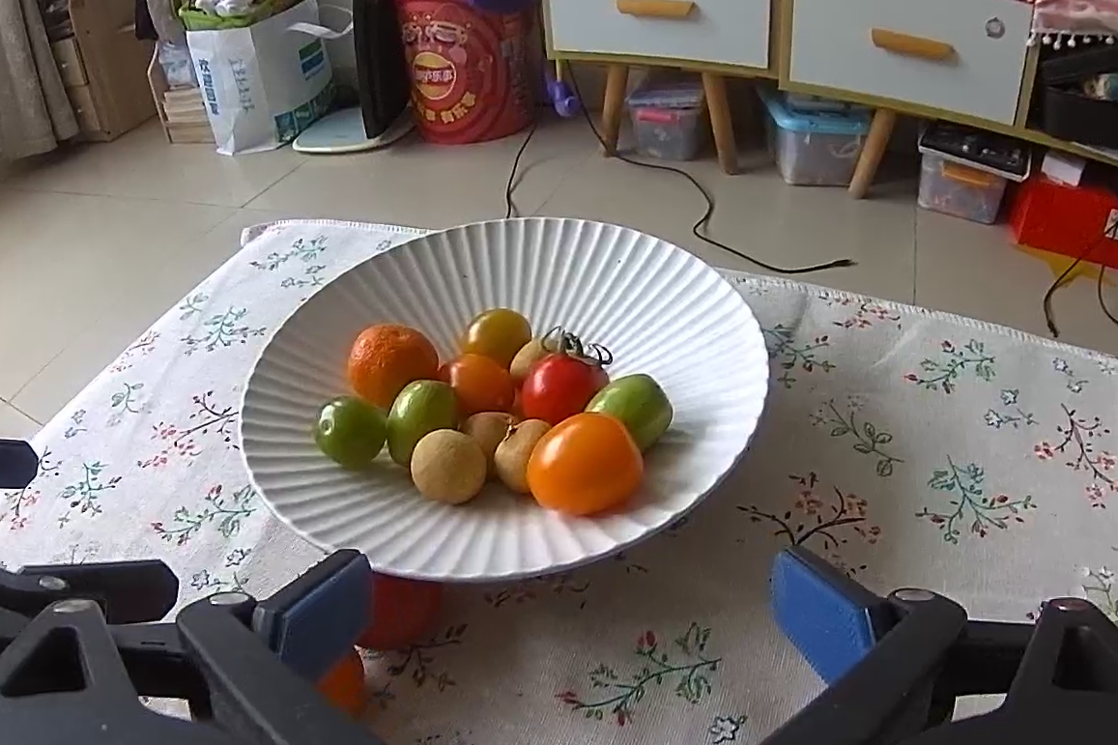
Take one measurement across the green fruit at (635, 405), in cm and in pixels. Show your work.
Actual size ≈ 2.5 cm
Edge pixels: (607, 384), (666, 429)
Size in pixels = √((666 − 607)² + (429 − 384)²) = 74 px
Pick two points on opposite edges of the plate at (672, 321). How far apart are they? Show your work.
Actual size ≈ 19.8 cm
Edge pixels: (244, 452), (765, 348)
Size in pixels = √((765 − 244)² + (452 − 348)²) = 531 px
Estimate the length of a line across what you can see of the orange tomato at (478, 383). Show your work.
Actual size ≈ 2.7 cm
Edge pixels: (462, 355), (495, 411)
Size in pixels = √((495 − 462)² + (411 − 355)²) = 65 px
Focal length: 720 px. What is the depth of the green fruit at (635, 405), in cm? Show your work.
Distance = focal length × actual size / size in pixels = 720 × 2.5 / 74 = 24.3 cm
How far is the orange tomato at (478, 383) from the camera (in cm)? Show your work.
Distance = focal length × actual size / size in pixels = 720 × 2.7 / 65 = 29.9 cm
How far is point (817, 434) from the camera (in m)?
0.282
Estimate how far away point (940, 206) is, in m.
1.023
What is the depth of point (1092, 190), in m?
0.853
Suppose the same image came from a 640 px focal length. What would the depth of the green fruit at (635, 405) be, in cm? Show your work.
Distance = focal length × actual size / size in pixels = 640 × 2.5 / 74 = 21.6 cm
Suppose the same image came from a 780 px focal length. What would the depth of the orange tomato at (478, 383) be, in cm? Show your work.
Distance = focal length × actual size / size in pixels = 780 × 2.7 / 65 = 32.4 cm
